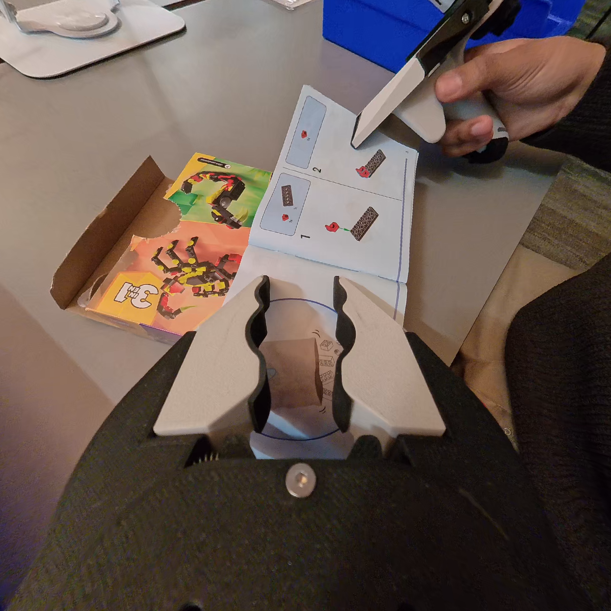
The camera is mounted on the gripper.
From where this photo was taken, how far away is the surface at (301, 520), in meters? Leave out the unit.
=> 0.045
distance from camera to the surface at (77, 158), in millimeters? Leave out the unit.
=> 248
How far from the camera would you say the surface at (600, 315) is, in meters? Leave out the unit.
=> 0.185
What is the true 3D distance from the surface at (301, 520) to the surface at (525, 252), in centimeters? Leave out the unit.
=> 41.2
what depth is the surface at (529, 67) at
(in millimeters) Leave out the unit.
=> 194
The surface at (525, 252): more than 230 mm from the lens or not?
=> yes
